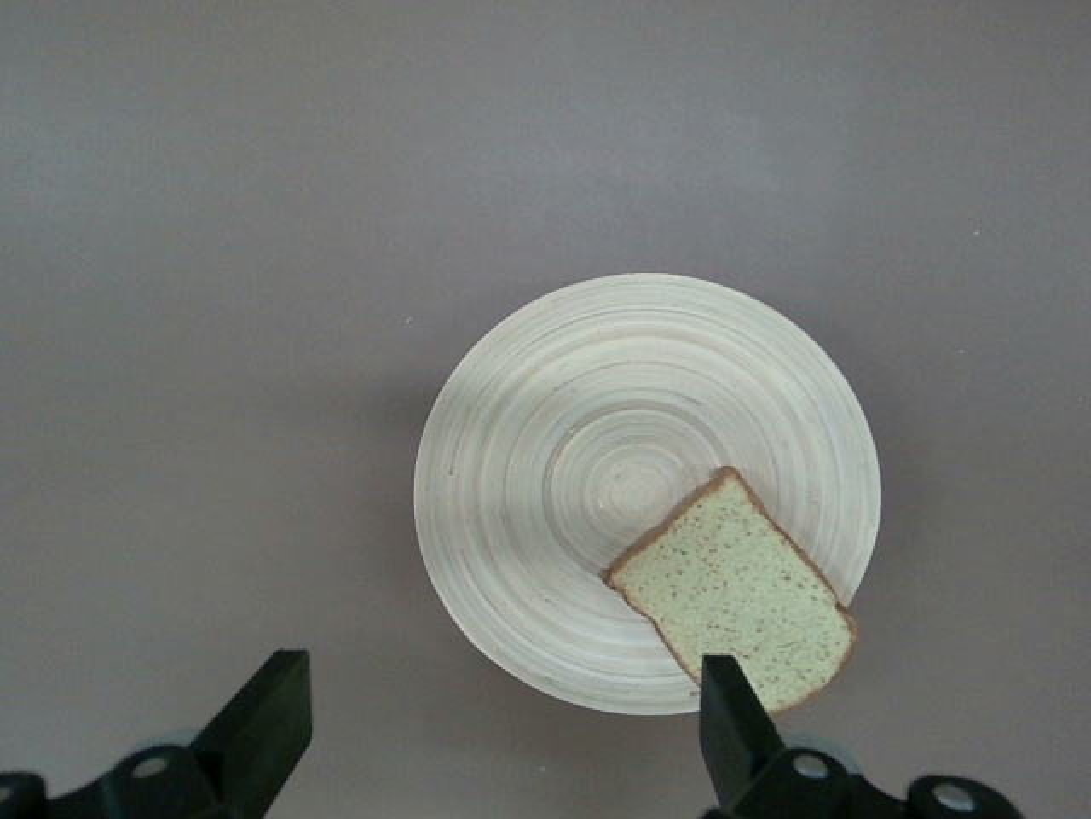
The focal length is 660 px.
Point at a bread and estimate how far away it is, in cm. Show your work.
Pixel: (721, 580)
Edge pixels: (667, 522), (814, 692)
Apparent size = √((814 − 667)² + (692 − 522)²) = 225 px
True size ≈ 14.0 cm
Depth = focal length × true size ÷ apparent size = 660 × 14.0 ÷ 225 = 41.1 cm
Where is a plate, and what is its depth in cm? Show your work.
Pixel: (604, 400)
Edge pixels: (454, 617), (826, 355)
Apparent size = √((826 − 454)² + (617 − 355)²) = 455 px
True size ≈ 29.9 cm
Depth = focal length × true size ÷ apparent size = 660 × 29.9 ÷ 455 = 43.4 cm
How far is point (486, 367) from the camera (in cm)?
42.1
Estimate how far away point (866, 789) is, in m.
0.105
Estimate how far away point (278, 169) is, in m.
0.434
